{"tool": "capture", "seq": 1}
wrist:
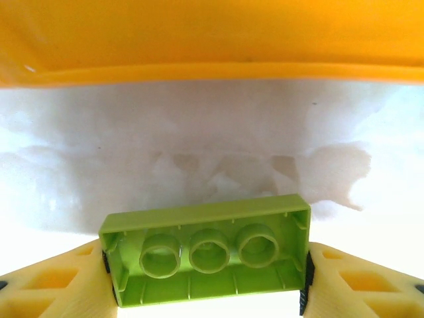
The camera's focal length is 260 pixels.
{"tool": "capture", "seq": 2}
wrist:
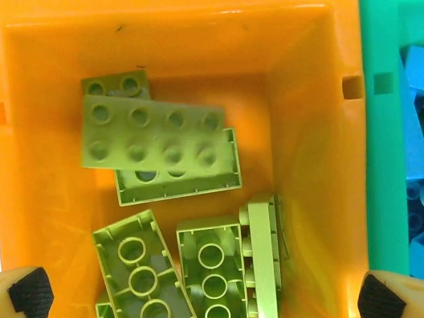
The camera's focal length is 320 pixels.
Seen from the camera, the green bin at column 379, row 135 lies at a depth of 10.2cm.
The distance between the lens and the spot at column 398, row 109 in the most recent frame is 10.2cm.
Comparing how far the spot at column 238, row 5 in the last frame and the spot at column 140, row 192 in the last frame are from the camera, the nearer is the spot at column 238, row 5 in the last frame.
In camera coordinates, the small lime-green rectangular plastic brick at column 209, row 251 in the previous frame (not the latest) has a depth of 9.2cm.
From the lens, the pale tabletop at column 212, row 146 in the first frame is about 9.5cm away.
